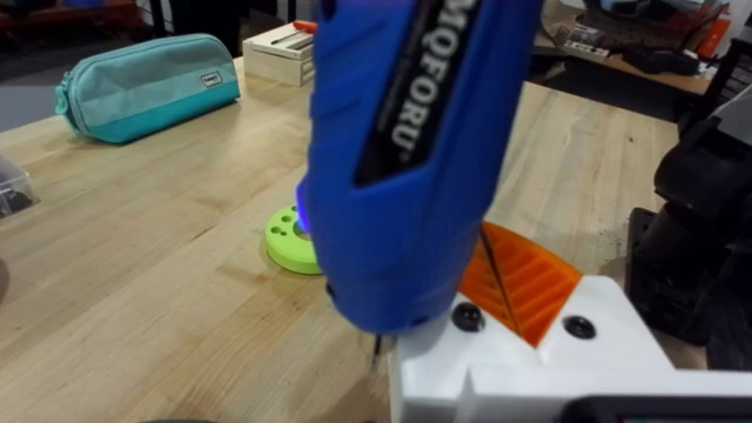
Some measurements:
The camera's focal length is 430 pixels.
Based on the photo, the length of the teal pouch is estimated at 22.7 centimeters.
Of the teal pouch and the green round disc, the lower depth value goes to the green round disc.
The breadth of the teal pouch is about 10.8 centimeters.
